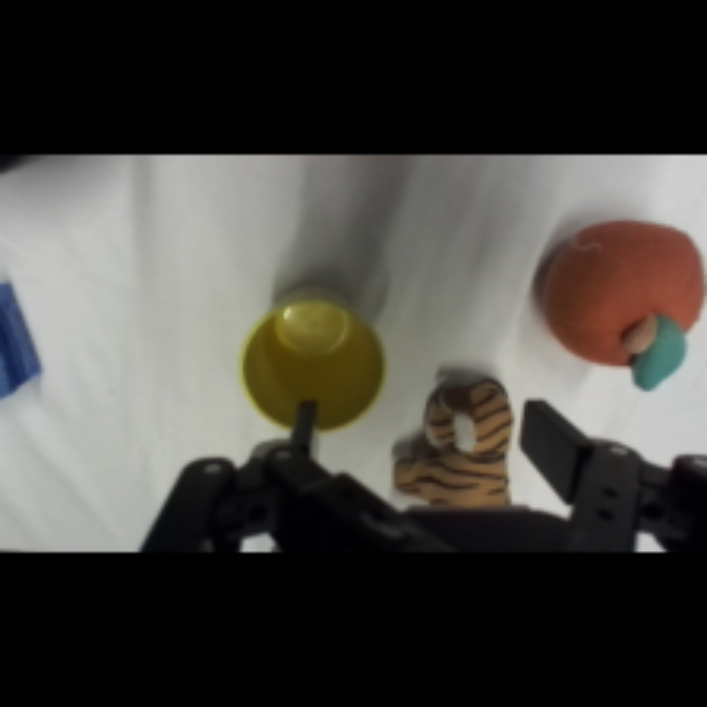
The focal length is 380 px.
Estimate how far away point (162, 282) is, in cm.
26.1
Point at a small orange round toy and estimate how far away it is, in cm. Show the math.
Position in the image: (620, 291)
Endpoints: (599, 361), (648, 224)
Size in pixels = √((648 − 599)² + (361 − 224)²) = 145 px
Real size ≈ 8.3 cm
Distance from the camera = focal length × real size / size in pixels = 380 × 8.3 / 145 = 21.8 cm
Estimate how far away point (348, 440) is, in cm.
32.1
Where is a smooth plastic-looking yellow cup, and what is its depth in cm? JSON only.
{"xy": [314, 345], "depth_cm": 28.4}
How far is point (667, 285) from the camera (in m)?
0.212
